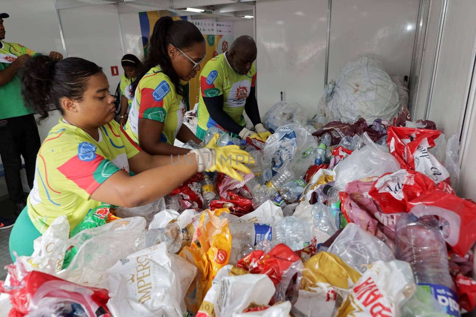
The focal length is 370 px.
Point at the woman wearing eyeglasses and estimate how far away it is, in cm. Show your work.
Pixel: (165, 88)
Edges: (152, 153), (179, 20)
Size in the image = √((179 − 152)² + (153 − 20)²) = 136 px
True size ≈ 61.6 cm
Distance = focal length × true size / size in the image = 370 × 61.6 / 136 = 167.6 cm
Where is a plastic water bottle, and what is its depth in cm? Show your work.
Pixel: (274, 233)
Edges: (230, 232), (311, 233)
Size in the image = √((311 − 230)² + (233 − 232)²) = 81 px
True size ≈ 25.5 cm
Distance = focal length × true size / size in the image = 370 × 25.5 / 81 = 116.5 cm
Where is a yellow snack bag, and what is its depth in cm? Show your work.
Pixel: (207, 254)
Edges: (193, 312), (219, 209)
Size in the image = √((219 − 193)² + (312 − 209)²) = 106 px
True size ≈ 29.8 cm
Distance = focal length × true size / size in the image = 370 × 29.8 / 106 = 104.0 cm
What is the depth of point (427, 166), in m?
1.146
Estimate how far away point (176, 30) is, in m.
1.646
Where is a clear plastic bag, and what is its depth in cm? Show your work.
Pixel: (102, 250)
Edges: (63, 278), (142, 217)
Size in the image = √((142 − 63)² + (278 − 217)²) = 100 px
True size ≈ 28.8 cm
Distance = focal length × true size / size in the image = 370 × 28.8 / 100 = 106.6 cm
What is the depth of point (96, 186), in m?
1.094
